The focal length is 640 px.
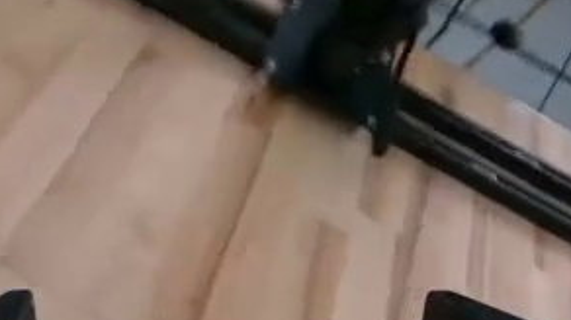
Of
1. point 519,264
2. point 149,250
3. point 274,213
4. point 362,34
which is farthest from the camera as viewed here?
point 519,264

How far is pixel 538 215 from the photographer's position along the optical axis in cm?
65.9

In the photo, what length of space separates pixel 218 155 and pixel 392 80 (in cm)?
20.3

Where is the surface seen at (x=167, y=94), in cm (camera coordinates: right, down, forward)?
(-10.0, -5.5, 52.7)

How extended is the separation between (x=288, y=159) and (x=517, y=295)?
236 mm

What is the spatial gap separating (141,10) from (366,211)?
0.267 metres

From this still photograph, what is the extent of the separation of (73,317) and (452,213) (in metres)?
0.388

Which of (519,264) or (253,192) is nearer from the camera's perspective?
(253,192)

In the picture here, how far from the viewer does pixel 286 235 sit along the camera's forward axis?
50.1 cm

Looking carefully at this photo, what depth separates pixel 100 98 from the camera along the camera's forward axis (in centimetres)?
48.9

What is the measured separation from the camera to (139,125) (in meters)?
0.493

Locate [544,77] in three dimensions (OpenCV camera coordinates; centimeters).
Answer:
(96.1, -30.7, 262.0)

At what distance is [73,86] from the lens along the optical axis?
483 mm

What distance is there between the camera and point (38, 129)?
17.44 inches

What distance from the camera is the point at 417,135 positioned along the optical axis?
24.65 inches

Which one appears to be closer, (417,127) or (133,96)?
(133,96)

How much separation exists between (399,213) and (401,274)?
63 mm

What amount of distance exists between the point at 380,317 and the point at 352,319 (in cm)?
2.6

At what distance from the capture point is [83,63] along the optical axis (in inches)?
19.76

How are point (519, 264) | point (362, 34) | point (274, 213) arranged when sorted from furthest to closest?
point (519, 264) > point (362, 34) > point (274, 213)

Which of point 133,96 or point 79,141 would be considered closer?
point 79,141

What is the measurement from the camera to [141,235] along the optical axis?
43.6 cm

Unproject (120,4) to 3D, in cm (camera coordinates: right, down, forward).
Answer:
(-14.9, -13.9, 56.3)
